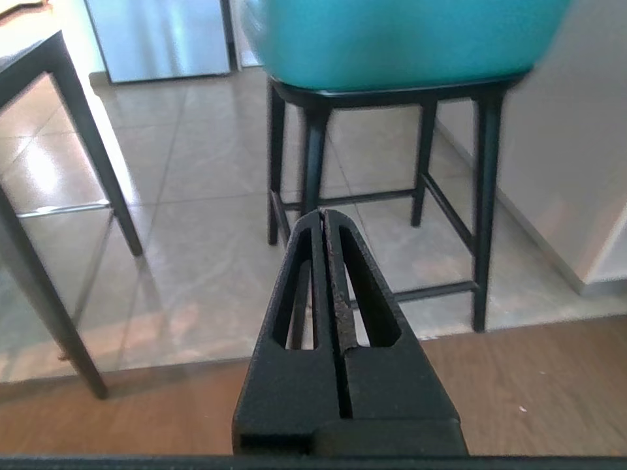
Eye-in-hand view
How far into the scene is point x=49, y=62, counting from the camera? Use a full sentence.
=> Point x=49, y=62 appears at a camera distance of 68.3 cm.
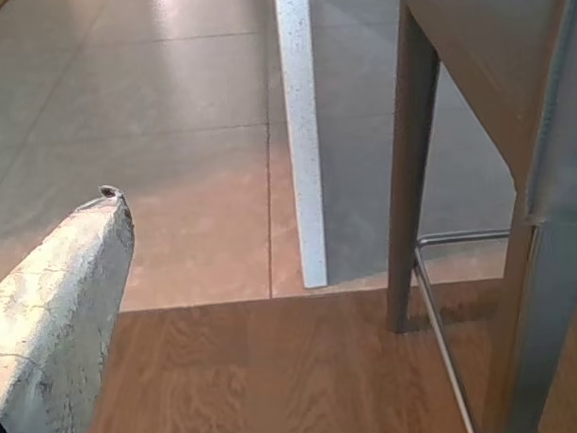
How far into the scene is point x=376, y=233, counting from the camera? Use a full sentence.
=> Point x=376, y=233 appears at a camera distance of 115.0 cm.
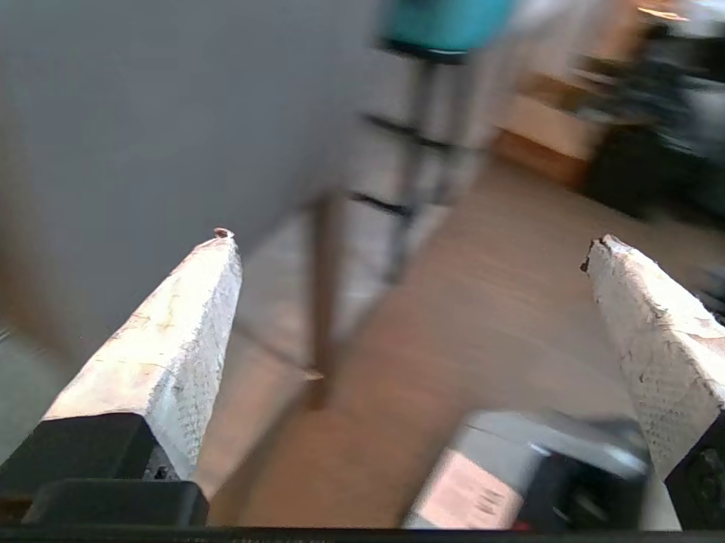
How far into the scene is point x=190, y=148, counting from the camera? Use a full sentence.
=> Point x=190, y=148 appears at a camera distance of 28.5 cm.
